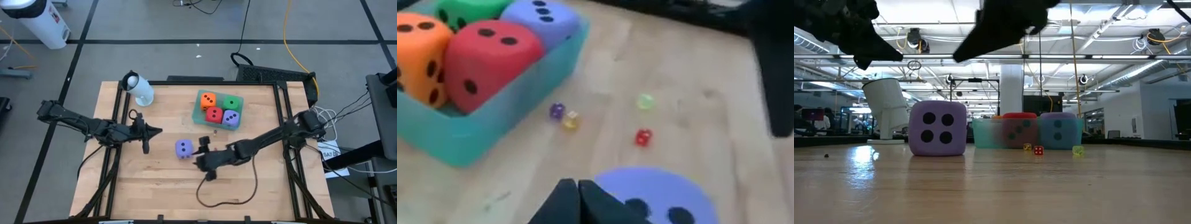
Prompt: How far apart sideways are the gripper tips and the teal tray at (448, 141), and in what direction, in cm?
Response: 9.1 cm to the left

Prompt: How far above or below the gripper's pointing line does the loose die at (660, 210) sit in the in-hand camera, in cm?
Response: 7.0 cm down

Prompt: In this picture, the loose die at (660, 210) is left of the gripper or right?
Response: Right

Prompt: how far do I still have to push forward to be even with the teal tray at (448, 141)
[cm]
Response: 19.8 cm

Prompt: How far ahead of your fingertips is the loose die at (660, 210), counting only the way the gripper faces, in cm?
Response: 10.2 cm

